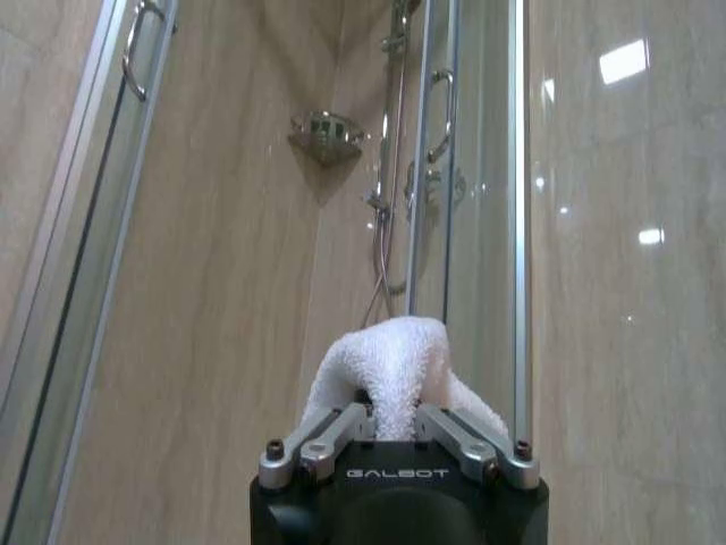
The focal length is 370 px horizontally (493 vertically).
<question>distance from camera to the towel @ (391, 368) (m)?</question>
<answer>0.187 m</answer>
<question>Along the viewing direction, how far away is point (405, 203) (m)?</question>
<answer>1.329 m</answer>
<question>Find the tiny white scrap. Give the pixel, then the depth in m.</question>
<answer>not found</answer>
